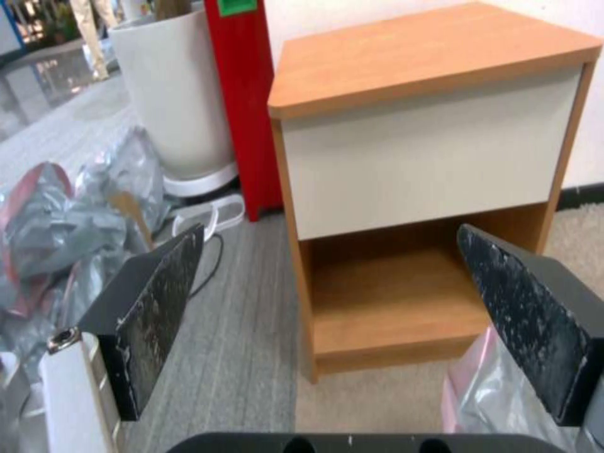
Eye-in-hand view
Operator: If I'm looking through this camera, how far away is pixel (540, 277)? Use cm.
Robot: 8.2 centimeters.
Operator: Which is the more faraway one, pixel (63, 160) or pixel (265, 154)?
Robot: Pixel (63, 160).
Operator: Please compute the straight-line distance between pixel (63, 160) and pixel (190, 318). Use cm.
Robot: 160.2 centimeters.
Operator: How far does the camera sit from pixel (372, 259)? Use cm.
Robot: 73.7 centimeters.
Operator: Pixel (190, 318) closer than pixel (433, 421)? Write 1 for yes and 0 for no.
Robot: 0
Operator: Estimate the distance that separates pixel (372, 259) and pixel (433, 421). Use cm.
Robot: 28.6 centimeters.
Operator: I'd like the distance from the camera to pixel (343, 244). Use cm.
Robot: 79.0 centimeters.
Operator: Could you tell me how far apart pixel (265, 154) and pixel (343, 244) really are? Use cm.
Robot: 33.6 centimeters.
